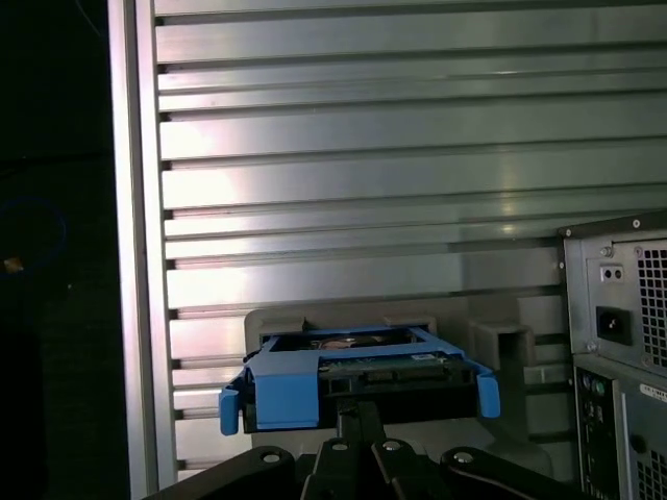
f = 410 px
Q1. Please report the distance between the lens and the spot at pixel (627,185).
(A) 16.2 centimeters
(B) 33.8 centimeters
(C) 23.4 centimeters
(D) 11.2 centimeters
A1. (B)

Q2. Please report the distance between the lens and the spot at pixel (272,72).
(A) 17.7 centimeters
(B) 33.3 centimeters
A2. (B)

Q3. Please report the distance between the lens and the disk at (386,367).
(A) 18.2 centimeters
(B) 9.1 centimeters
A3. (A)

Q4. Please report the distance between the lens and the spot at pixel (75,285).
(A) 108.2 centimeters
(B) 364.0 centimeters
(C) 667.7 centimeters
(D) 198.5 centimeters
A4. (A)

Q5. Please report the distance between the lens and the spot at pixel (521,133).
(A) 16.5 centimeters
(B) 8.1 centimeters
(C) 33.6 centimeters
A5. (C)

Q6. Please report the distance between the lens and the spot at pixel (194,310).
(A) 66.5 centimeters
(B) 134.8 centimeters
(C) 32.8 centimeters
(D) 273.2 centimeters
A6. (C)

